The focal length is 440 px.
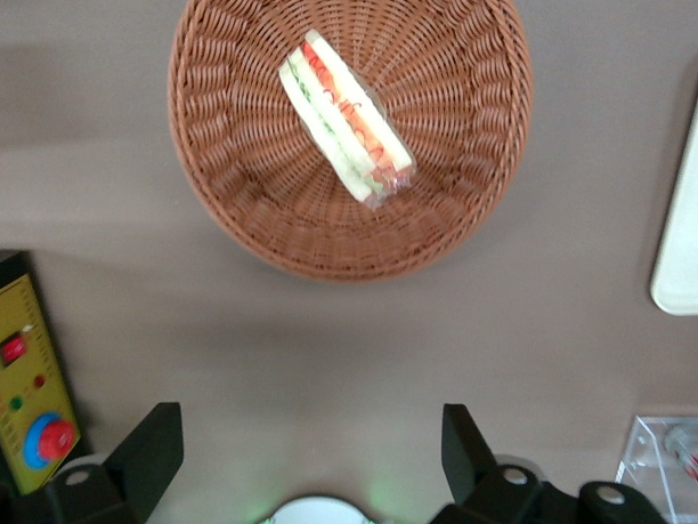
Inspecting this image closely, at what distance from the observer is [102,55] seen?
1.300 feet

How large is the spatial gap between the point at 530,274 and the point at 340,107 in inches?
10.90

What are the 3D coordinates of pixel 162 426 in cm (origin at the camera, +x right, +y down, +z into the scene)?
(-5.6, 4.9, 13.1)

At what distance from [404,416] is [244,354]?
211 mm

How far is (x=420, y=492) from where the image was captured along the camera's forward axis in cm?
60.2

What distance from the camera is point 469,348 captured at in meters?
0.508

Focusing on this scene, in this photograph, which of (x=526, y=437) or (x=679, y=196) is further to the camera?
(x=526, y=437)

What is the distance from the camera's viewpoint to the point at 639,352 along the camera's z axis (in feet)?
1.651

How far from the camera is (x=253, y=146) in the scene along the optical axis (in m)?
0.415

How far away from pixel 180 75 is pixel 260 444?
448mm

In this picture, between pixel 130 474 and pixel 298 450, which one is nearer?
pixel 130 474

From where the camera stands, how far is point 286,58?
15.12 inches

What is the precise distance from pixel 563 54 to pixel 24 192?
53.3 centimetres

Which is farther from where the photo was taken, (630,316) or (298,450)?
(298,450)

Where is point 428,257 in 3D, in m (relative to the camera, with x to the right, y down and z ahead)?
(0.072, -0.004, 0.405)

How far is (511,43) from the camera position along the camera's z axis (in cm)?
32.9

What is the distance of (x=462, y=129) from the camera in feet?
1.307

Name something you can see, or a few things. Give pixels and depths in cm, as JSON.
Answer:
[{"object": "cream tray", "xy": [688, 216], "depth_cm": 43.9}, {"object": "yellow control box", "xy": [25, 376], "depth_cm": 46.4}, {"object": "sandwich", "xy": [346, 118], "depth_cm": 32.1}, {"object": "round reddish-brown basket", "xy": [243, 204], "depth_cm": 41.3}]
